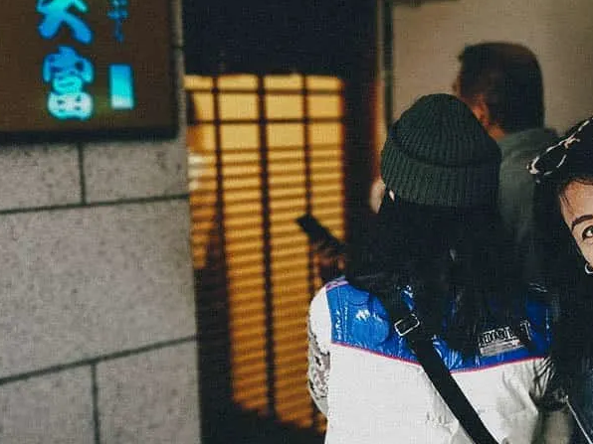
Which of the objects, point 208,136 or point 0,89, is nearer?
point 0,89

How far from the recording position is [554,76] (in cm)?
384

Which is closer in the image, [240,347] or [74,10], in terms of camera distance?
[74,10]

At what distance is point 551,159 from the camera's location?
1747mm

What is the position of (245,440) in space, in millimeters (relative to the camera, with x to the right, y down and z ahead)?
(-244, 1071, 4162)

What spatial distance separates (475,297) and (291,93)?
249 centimetres

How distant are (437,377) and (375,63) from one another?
9.55 ft

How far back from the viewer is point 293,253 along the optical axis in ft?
14.1

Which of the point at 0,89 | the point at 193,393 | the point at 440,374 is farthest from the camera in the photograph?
the point at 193,393

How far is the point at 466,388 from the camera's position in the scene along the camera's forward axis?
1908 millimetres

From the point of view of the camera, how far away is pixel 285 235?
426 cm

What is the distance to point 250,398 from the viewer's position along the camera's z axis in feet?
13.7

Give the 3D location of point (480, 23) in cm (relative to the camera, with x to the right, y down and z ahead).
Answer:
(89, -97, 402)

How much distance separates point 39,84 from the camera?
3102 mm

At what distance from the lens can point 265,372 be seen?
13.8 ft

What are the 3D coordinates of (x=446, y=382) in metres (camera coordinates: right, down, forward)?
(0.34, 0.37, 1.89)

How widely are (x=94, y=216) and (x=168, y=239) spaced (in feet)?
1.08

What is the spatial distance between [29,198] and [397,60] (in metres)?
2.09

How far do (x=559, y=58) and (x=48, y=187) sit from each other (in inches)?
89.6

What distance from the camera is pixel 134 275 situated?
11.3 ft

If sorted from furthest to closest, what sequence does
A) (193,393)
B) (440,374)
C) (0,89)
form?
(193,393) → (0,89) → (440,374)

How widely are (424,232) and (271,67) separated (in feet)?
7.72

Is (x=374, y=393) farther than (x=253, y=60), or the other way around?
(x=253, y=60)
